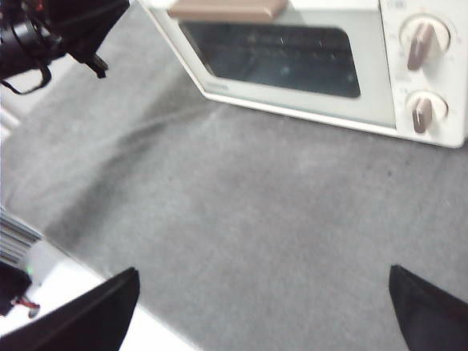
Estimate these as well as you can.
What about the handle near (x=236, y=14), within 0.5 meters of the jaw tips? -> yes
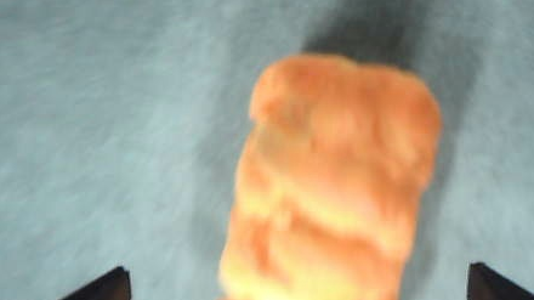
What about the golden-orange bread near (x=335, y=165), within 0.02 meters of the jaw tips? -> no
